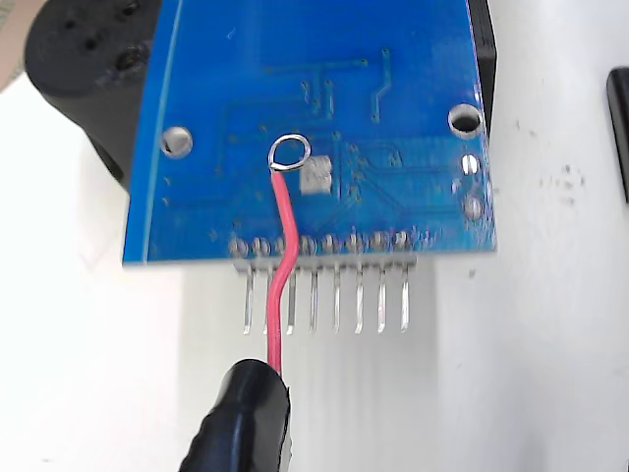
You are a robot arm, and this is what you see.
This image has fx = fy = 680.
> Tell which is farther away: the spot at (126, 331) or the spot at (592, 351). Answer in a sentence.
The spot at (126, 331) sits farther back.
> Tell me how far it is between the spot at (126, 331) and the spot at (592, 351). Tell me briefly.
Roughly 15.9 centimetres in a straight line.
> Tell me the distance between the camera and the spot at (518, 296). Tell me briefly.
Maybe 21.0 centimetres.
> Checking: how far is the spot at (56, 355) from my camera right now? Answer in a sentence.
It's 23.0 centimetres away.
